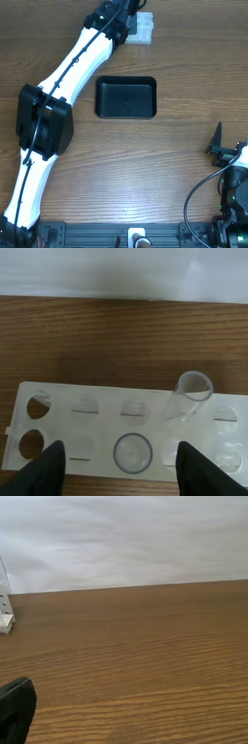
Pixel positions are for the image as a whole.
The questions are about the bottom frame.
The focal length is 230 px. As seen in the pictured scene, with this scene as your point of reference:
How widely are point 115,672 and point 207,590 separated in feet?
1.294

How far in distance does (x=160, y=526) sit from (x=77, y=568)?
238 mm

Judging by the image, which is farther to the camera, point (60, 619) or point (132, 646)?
point (60, 619)

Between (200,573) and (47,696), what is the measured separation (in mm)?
525

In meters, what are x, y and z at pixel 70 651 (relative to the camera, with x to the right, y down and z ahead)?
(-0.092, 0.055, 0.404)

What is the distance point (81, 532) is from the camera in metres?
0.554

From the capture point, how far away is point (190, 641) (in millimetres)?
415

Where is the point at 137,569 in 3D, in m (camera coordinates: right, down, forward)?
(0.038, -0.139, 0.618)

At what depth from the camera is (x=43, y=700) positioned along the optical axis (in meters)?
0.313

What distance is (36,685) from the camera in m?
0.337

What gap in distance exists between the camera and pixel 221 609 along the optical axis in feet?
1.703

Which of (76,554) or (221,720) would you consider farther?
(76,554)

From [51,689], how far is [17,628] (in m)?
0.197

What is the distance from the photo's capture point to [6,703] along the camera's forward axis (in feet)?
0.272

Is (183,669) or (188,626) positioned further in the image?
(188,626)

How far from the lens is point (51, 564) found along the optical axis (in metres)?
0.586

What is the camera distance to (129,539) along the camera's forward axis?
57.3cm
